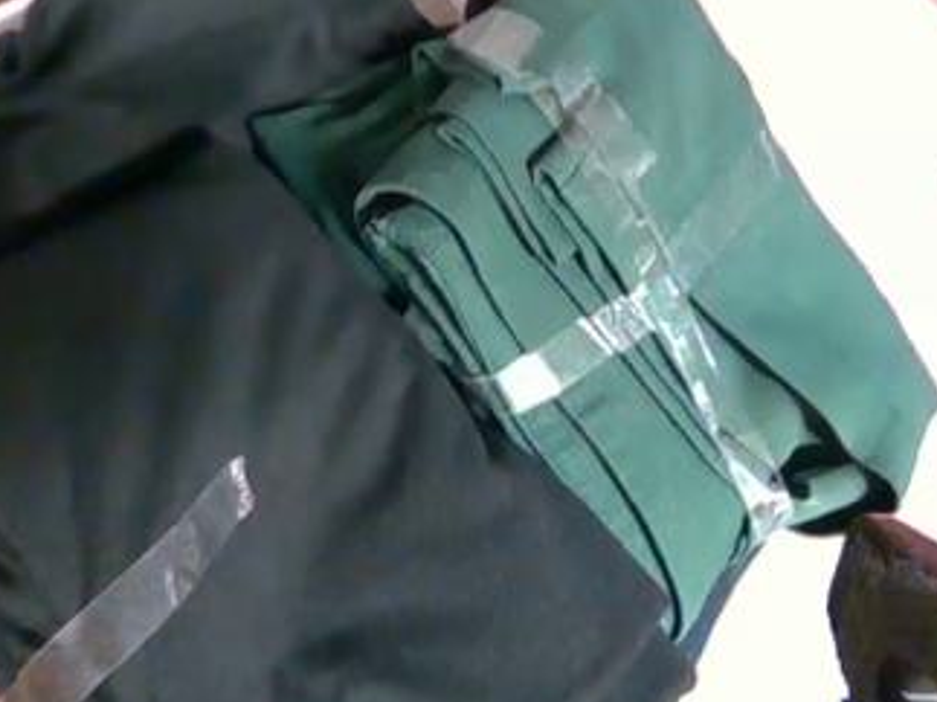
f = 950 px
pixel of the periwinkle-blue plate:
can't see any periwinkle-blue plate
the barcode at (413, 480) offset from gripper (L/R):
barcode not visible
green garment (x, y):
(645, 265)
